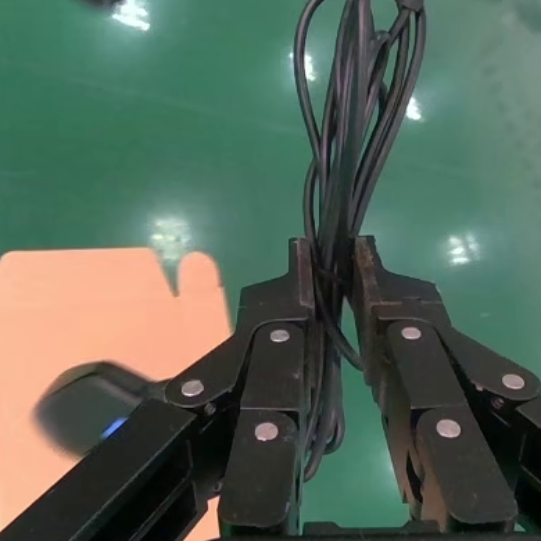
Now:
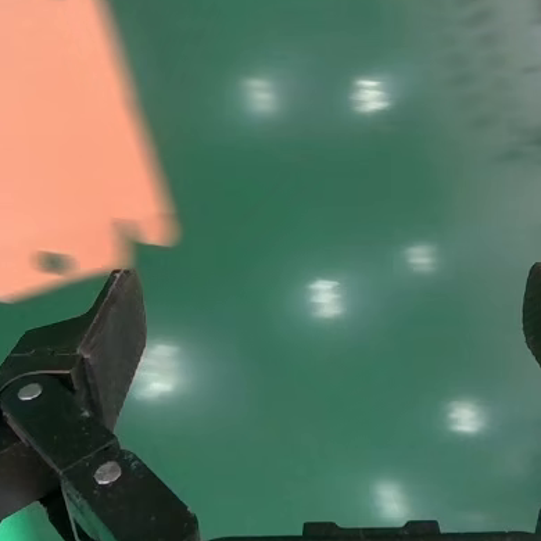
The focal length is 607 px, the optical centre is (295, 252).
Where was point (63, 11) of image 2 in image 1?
[186, 304]
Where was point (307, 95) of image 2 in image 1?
hidden
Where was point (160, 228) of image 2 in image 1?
out of view
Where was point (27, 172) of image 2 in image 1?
hidden
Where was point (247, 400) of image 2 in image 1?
out of view
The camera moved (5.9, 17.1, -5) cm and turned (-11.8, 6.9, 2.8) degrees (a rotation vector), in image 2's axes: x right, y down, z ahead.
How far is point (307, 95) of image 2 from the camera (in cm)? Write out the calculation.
Same point in image 1: hidden, so can't triangulate
Depth ≈ 88.1 cm
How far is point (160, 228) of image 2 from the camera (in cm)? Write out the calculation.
Same point in image 1: out of view, so can't triangulate
Depth ≈ 62.6 cm
